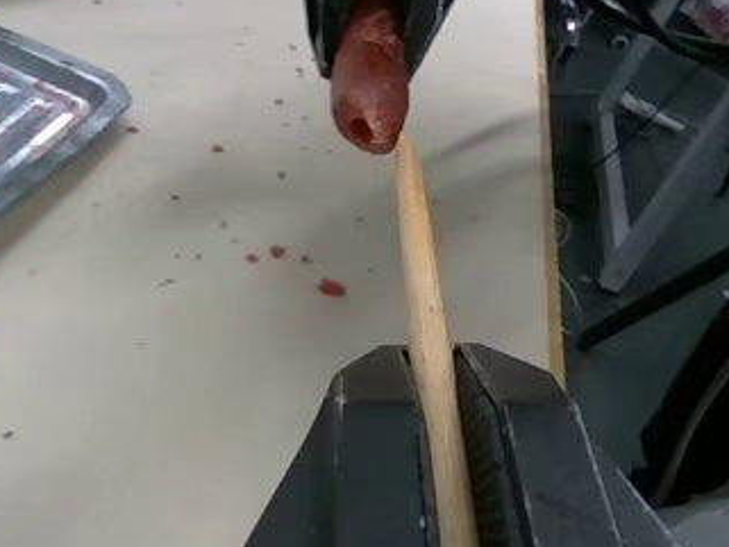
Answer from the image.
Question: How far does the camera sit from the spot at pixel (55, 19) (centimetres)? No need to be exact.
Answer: 34 centimetres.

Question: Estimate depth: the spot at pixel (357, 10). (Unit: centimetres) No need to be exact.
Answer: 23 centimetres.

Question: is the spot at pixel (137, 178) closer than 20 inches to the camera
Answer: Yes.

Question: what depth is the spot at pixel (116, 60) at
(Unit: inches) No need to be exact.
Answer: 13 inches.

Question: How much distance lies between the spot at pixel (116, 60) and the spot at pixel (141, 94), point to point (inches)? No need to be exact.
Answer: 1 inch.

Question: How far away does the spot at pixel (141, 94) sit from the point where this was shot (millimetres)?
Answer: 314 millimetres.

